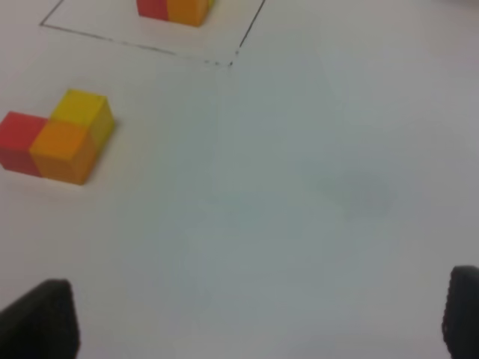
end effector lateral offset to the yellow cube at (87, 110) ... left 14 cm
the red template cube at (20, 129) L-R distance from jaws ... left 20 cm
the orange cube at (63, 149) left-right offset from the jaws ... left 15 cm
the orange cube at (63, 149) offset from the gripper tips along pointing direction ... 30 cm
